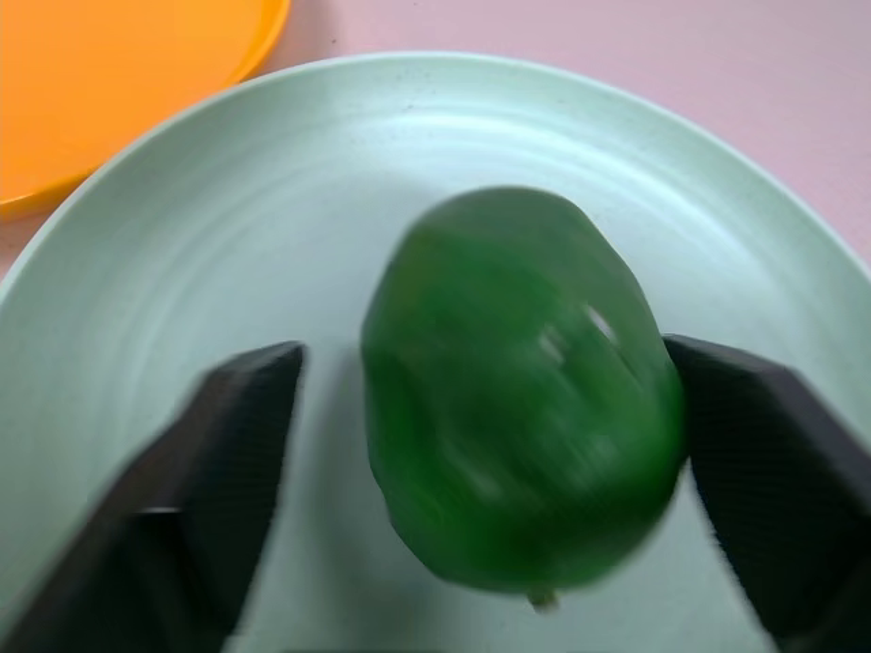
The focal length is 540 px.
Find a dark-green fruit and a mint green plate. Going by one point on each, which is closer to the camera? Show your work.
Dark-green fruit: pixel (524, 393), depth ≈ 7.2 cm
Mint green plate: pixel (178, 245), depth ≈ 12.5 cm
Depths: 7.2 < 12.5
Closer to the camera: dark-green fruit
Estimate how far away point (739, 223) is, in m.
0.15
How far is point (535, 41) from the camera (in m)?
0.20
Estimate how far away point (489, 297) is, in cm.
7.8
